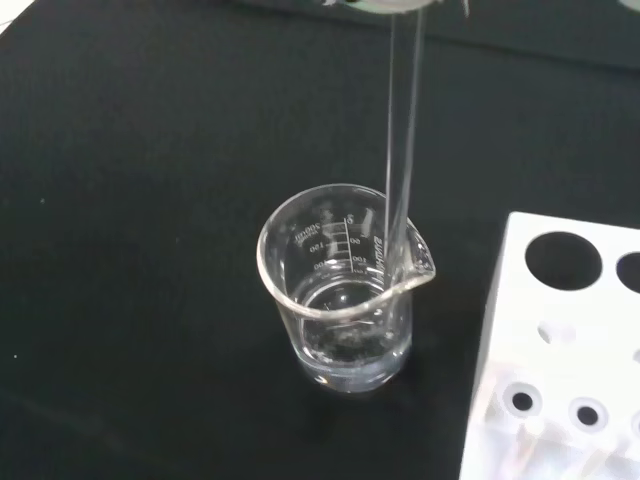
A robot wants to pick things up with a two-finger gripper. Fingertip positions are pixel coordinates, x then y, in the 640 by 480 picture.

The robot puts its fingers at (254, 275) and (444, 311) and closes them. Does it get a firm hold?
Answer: Yes

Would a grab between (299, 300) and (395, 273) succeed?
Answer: No

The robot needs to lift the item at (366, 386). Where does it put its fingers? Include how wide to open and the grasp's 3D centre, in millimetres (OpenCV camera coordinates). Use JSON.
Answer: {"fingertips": [[251, 291], [444, 263]], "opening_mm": 90, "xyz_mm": [11, 17, 282]}

